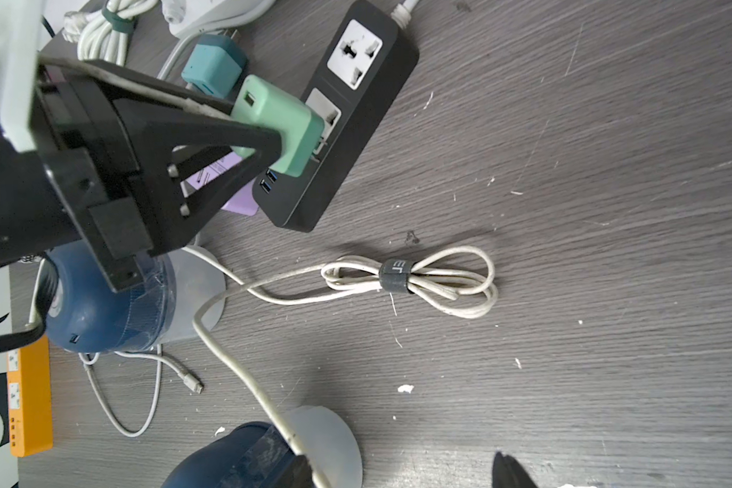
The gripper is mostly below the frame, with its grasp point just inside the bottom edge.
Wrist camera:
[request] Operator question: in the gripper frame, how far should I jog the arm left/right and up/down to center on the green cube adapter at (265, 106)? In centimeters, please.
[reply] 8.0 cm left; 7.4 cm up
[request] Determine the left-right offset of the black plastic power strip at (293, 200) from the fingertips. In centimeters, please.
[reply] 8.7 cm left
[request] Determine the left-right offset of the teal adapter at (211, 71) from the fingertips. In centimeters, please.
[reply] 17.6 cm left
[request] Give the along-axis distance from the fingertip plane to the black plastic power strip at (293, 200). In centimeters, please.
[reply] 19.5 cm
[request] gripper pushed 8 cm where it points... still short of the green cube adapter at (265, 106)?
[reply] yep
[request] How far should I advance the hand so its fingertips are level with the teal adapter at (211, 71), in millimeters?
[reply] 291 mm
